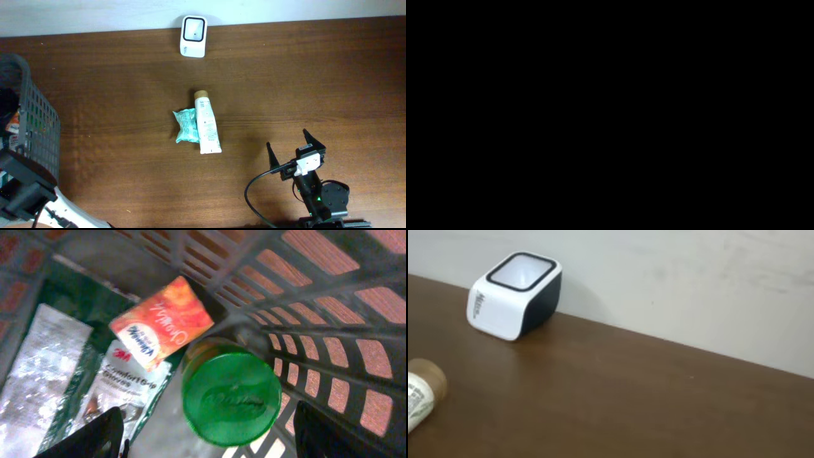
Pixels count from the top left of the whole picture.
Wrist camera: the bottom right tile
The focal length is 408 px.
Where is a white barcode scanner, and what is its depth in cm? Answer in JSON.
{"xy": [516, 298], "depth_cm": 52.8}
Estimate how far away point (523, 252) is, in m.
0.608
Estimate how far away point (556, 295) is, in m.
0.612
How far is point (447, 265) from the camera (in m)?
0.691
